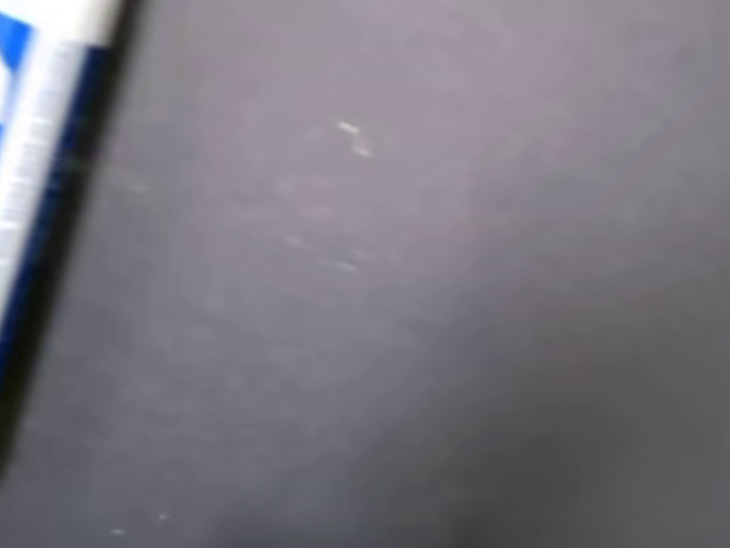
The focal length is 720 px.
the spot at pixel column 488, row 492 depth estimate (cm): 12.5
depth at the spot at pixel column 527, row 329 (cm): 11.7
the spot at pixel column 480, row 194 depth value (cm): 11.3
